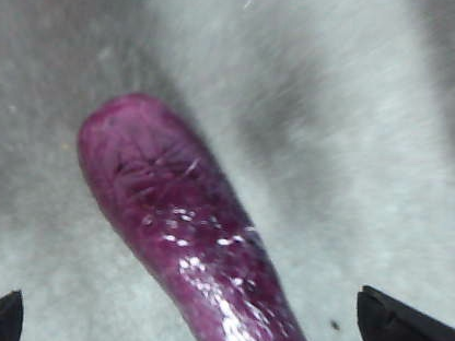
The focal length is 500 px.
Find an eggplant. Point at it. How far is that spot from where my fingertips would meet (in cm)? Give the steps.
Where the fingertips would meet: pixel (191, 305), depth ≈ 13.3 cm
Eggplant: pixel (163, 192), depth ≈ 15.0 cm
Forward = object depth − fingertip depth = 15.0 − 13.3 = 1.7 cm
Right of the fingertips ≈ -0.9 cm
Down from the fingertips ≈ -3.1 cm
Straight-line distance = √(forward² + right² + down²) = √(1.7² + (-0.9)² + (-3.1)²) = 3.6 cm
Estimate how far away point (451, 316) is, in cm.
20.6
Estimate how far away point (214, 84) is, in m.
0.184
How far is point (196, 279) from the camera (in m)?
0.149
